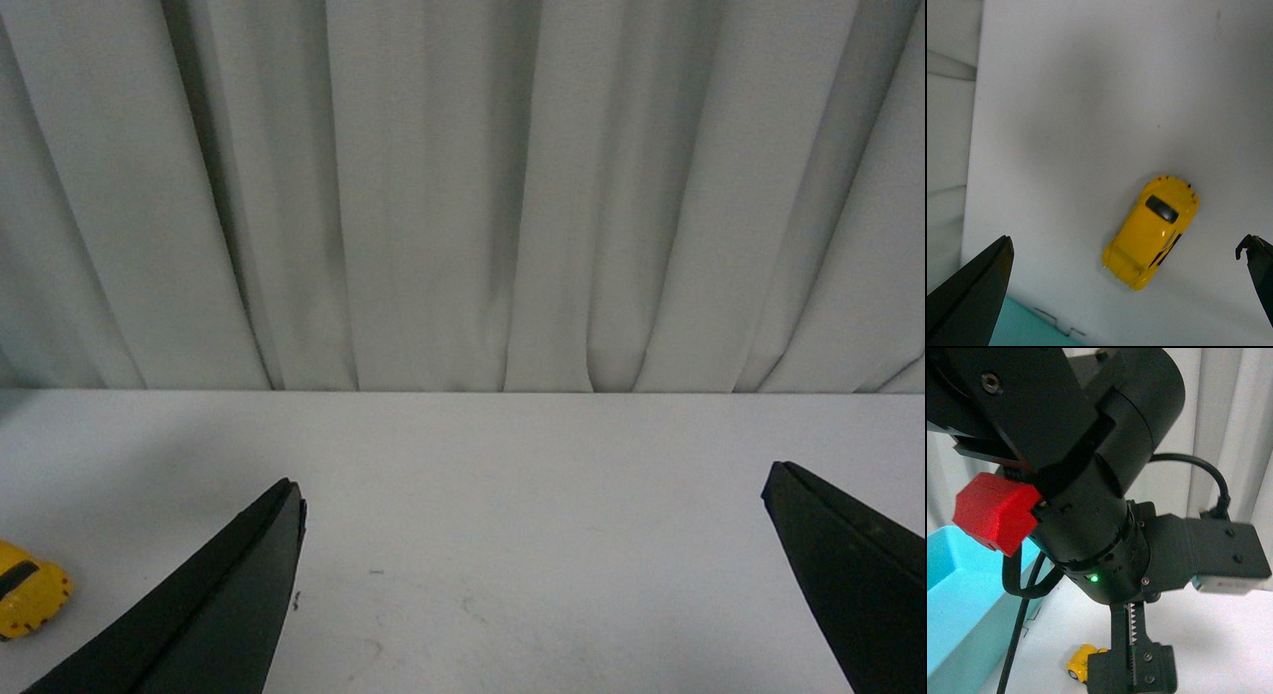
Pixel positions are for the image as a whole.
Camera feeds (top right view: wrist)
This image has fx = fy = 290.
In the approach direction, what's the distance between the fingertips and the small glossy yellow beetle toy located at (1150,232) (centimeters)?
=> About 8.9 cm
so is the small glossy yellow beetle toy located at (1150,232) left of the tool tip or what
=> Nope
